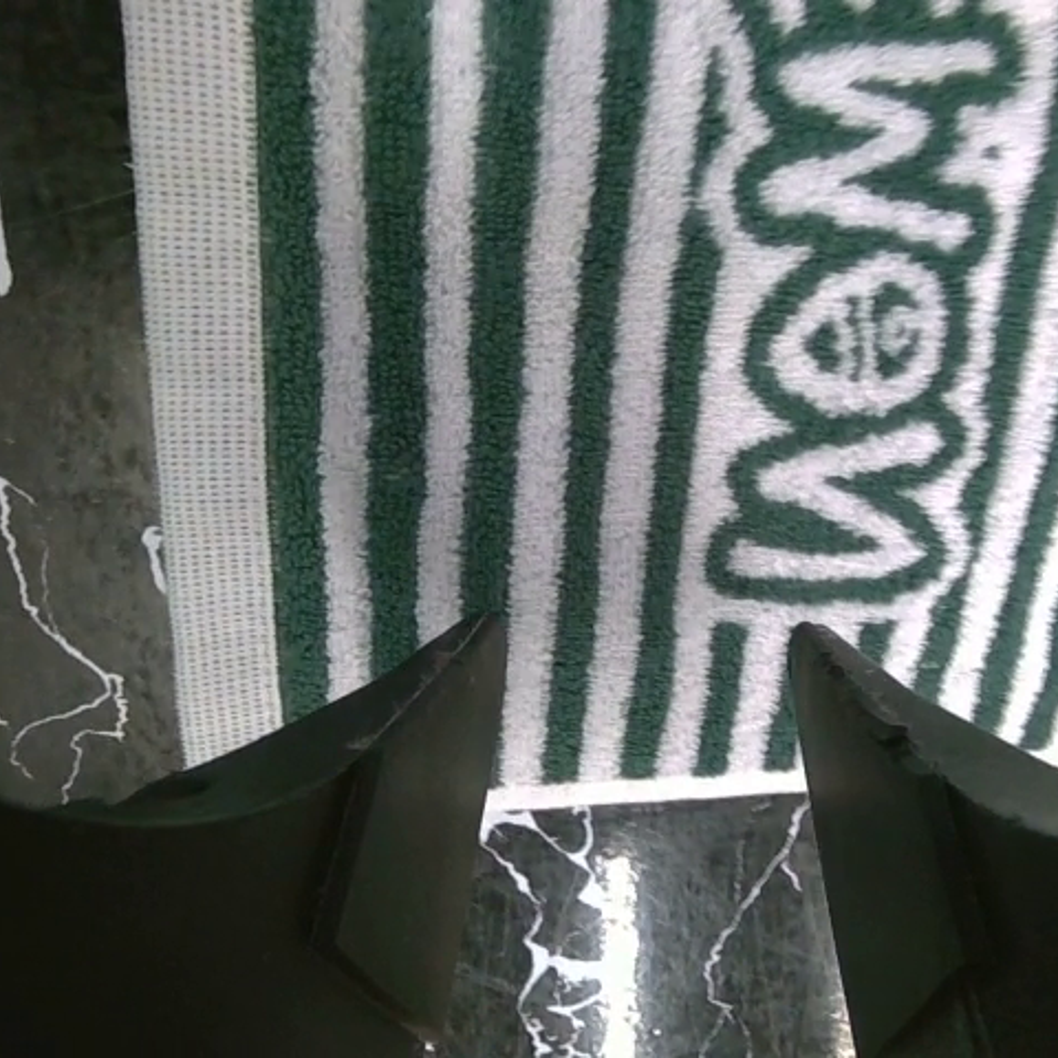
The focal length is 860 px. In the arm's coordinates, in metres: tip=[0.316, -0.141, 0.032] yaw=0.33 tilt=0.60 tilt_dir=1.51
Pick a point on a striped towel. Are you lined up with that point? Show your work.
Striped towel: at (666, 331)
Where the gripper would land if lowered straight down: (618, 599)
Error right in the image ≈ 0.008 m
Error up in the image ≈ 0.052 m
Image right, in the arm's axes = (cos(yaw), sin(yaw)) = (cos(0.33), sin(0.33)) = (0.946, 0.324)
Image up, in the arm's axes = (-sin(yaw), cos(yaw)) = (-0.324, 0.946)
Move = error right × image right + error up × image up = 0.008 × (0.946, 0.324) + 0.052 × (-0.324, 0.946) = (-0.009, 0.052) m
Goal = tip + move = (0.316, -0.141) + (-0.009, 0.052) = (0.307, -0.089) m
Distance to move = √((-0.009)² + 0.052²) = 0.053 m
Lined up (within 0.02 m)? 0.053 ≥ 0.02, so no
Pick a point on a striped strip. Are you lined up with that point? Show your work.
Striped strip: at (589, 45)
Where the gripper would land if lowered straight down: (618, 599)
Error right in the image ≈ -0.005 m
Error up in the image ≈ 0.098 m
Image right, in the arm's axes = (cos(yaw), sin(yaw)) = (cos(0.33), sin(0.33)) = (0.946, 0.324)
Image up, in the arm's axes = (-sin(yaw), cos(yaw)) = (-0.324, 0.946)
Move = error right × image right + error up × image up = -0.005 × (0.946, 0.324) + 0.098 × (-0.324, 0.946) = (-0.036, 0.091) m
Goal = tip + move = (0.316, -0.141) + (-0.036, 0.091) = (0.280, -0.050) m
Distance to move = √((-0.036)² + 0.091²) = 0.098 m
Lined up (within 0.02 m)? 0.098 ≥ 0.02, so no
